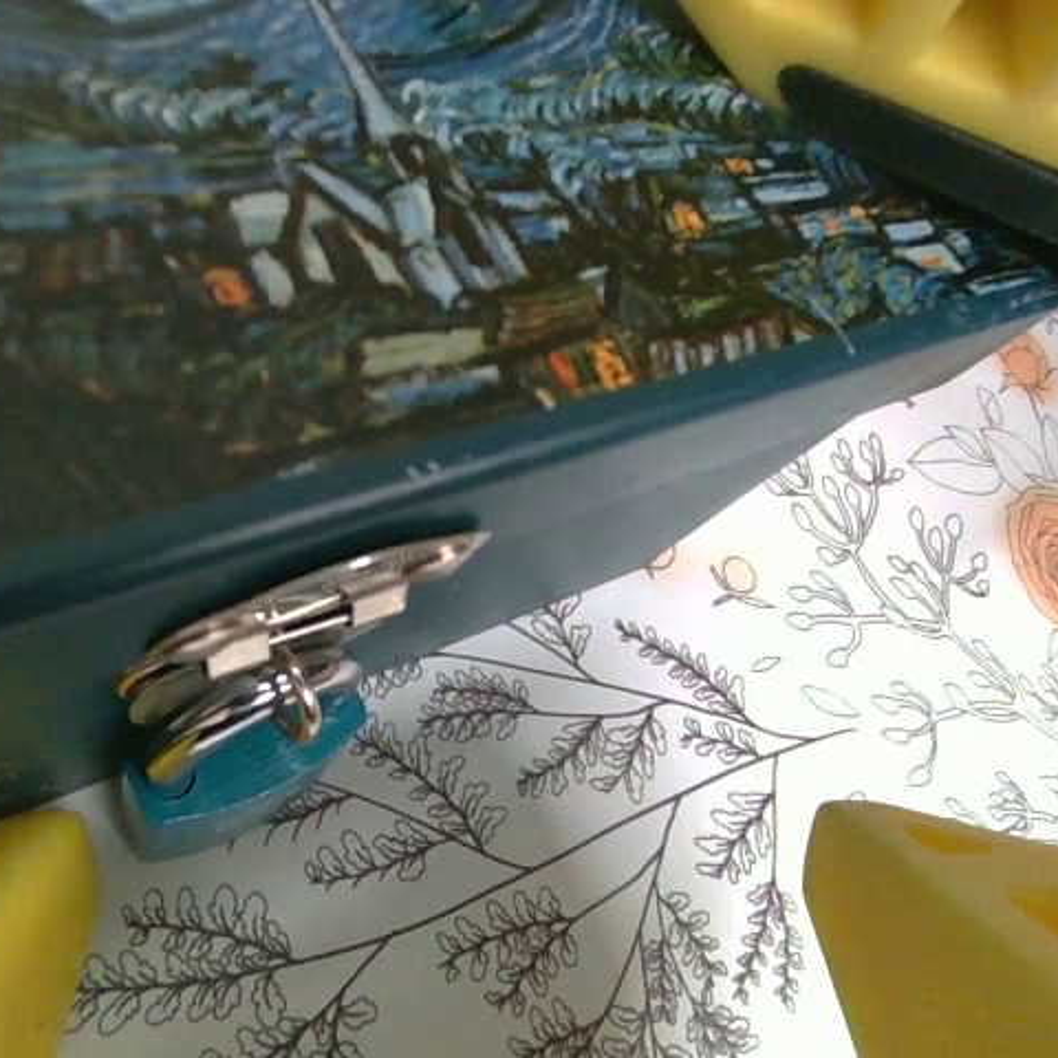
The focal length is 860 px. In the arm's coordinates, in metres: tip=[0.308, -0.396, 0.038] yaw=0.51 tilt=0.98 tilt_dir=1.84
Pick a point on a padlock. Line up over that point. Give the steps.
Padlock: at (241, 776)
Going straight down, the gripper lands at: (398, 865)
Gap right in the image ≈ -0.023 m
Gap up in the image ≈ 0.005 m
Image right, in the arm's axes = (cos(yaw), sin(yaw)) = (cos(0.51), sin(0.51)) = (0.873, 0.488)
Image up, in the arm's axes = (-sin(yaw), cos(yaw)) = (-0.488, 0.873)
Move = gap right × image right + gap up × image up = -0.023 × (0.873, 0.488) + 0.005 × (-0.488, 0.873) = (-0.023, -0.007) m
New position = tip + move = (0.308, -0.396) + (-0.023, -0.007) = (0.285, -0.403) m
Length of the move = √((-0.023)² + (-0.007)²) = 0.024 m
Lined up before moving (within 0.02 m)? 0.024 ≥ 0.02, so no
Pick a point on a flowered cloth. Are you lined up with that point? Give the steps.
Flowered cloth: at (649, 882)
Going straight down, the gripper lands at: (398, 865)
Gap right in the image ≈ 0.037 m
Gap up in the image ≈ -0.002 m
Image right, in the arm's axes = (cos(yaw), sin(yaw)) = (cos(0.51), sin(0.51)) = (0.873, 0.488)
Image up, in the arm's axes = (-sin(yaw), cos(yaw)) = (-0.488, 0.873)
Move = gap right × image right + gap up × image up = 0.037 × (0.873, 0.488) + (-0.002) × (-0.488, 0.873) = (0.033, 0.016) m
New position = tip + move = (0.308, -0.396) + (0.033, 0.016) = (0.341, -0.380) m
Length of the move = √(0.033² + 0.016²) = 0.037 m
Lined up (within 0.02 m)? 0.037 ≥ 0.02, so no
